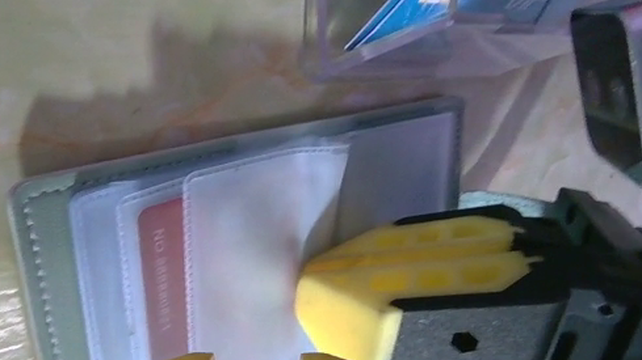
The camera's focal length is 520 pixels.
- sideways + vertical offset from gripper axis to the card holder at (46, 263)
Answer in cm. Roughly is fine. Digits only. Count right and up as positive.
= (-5, 0)
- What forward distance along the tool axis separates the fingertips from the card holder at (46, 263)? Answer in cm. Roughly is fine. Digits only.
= 2
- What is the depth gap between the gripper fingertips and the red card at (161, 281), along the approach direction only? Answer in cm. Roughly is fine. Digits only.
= 3
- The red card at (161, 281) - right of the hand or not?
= Nope
